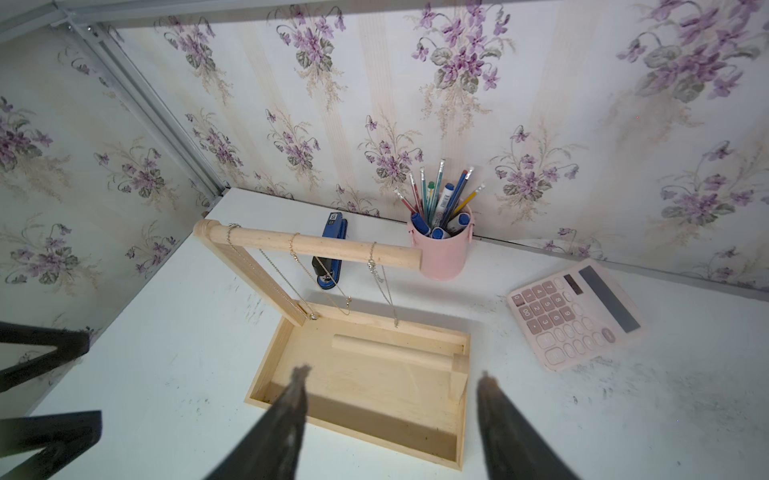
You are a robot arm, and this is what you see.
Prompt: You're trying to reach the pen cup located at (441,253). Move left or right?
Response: Right.

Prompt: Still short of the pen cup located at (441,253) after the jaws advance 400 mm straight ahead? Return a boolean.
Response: False

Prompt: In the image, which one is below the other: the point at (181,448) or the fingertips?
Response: The point at (181,448).

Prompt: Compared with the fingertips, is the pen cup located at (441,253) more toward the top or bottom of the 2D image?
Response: Top.

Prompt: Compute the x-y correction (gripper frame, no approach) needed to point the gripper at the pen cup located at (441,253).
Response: Right by 81 mm / down by 119 mm.

